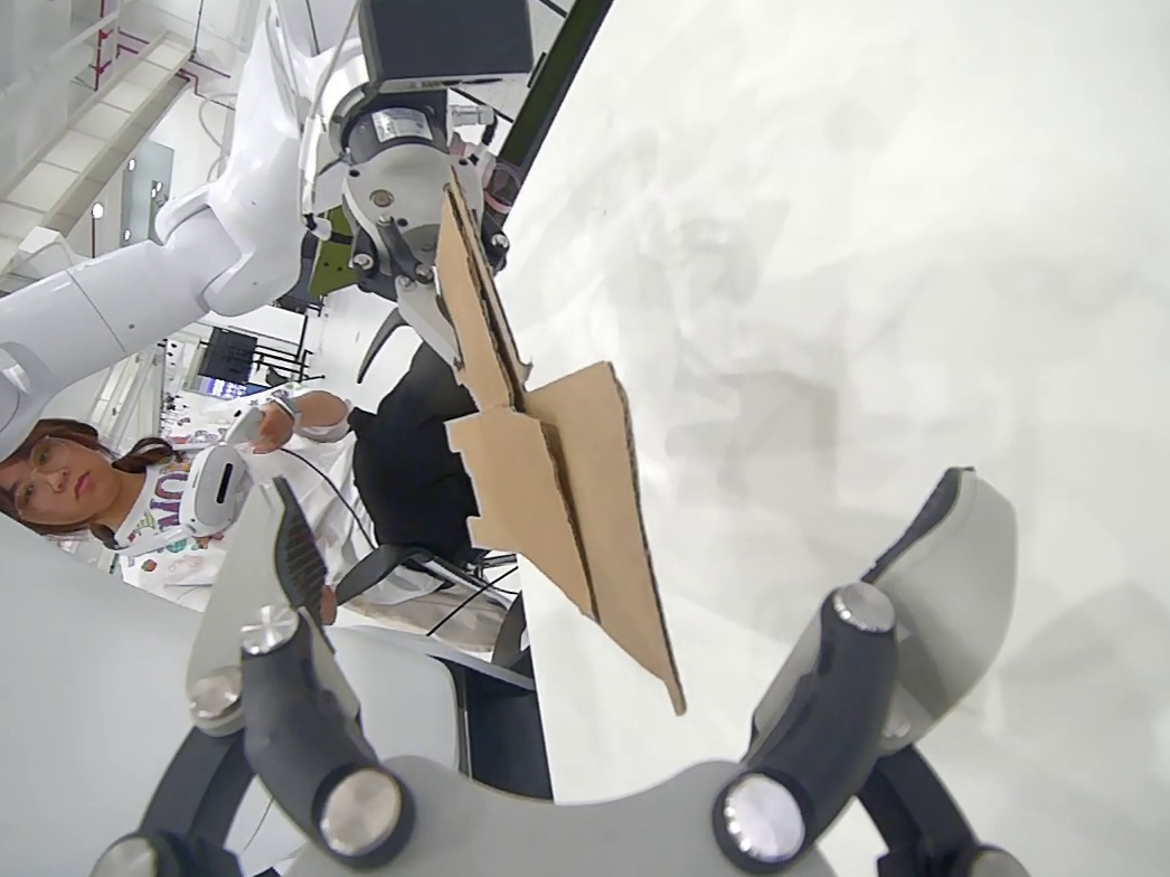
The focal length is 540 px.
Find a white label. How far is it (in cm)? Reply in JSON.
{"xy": [395, 122], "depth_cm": 28.5}
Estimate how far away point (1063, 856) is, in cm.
14.6
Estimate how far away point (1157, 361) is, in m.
0.151
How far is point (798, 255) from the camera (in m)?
0.283
